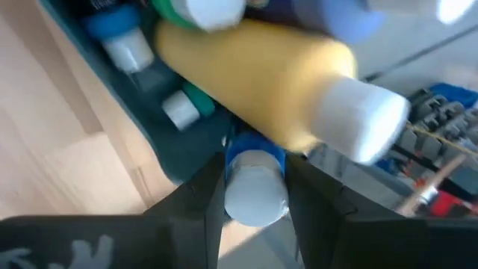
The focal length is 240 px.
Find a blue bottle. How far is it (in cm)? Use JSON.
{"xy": [254, 181], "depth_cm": 9.0}
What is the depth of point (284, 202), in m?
0.093
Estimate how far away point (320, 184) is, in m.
0.073
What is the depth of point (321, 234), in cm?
6.9
